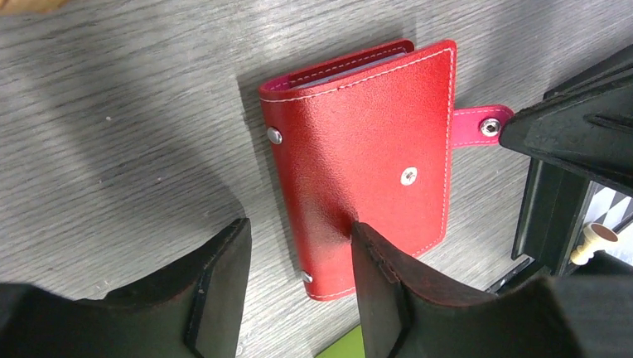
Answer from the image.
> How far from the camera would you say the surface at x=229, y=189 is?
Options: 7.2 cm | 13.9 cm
13.9 cm
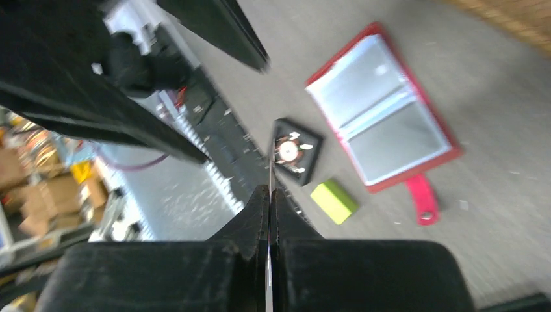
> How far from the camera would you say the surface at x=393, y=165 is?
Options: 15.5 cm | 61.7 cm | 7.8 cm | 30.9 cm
30.9 cm
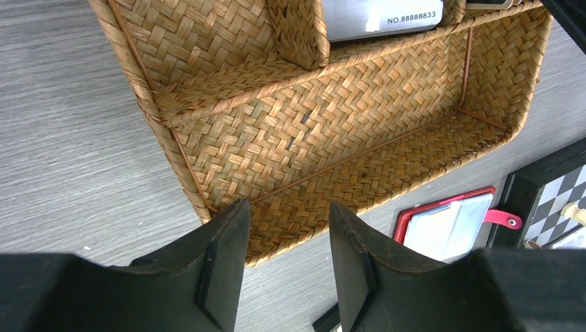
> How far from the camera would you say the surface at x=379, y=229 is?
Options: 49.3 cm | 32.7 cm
32.7 cm
